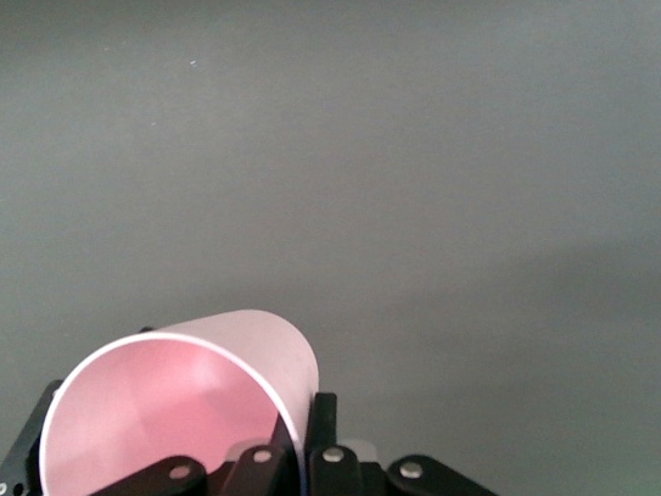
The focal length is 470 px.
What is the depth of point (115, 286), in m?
0.599
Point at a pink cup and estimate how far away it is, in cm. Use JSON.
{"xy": [199, 388], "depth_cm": 19.9}
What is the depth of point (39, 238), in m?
0.595
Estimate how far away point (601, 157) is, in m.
0.475
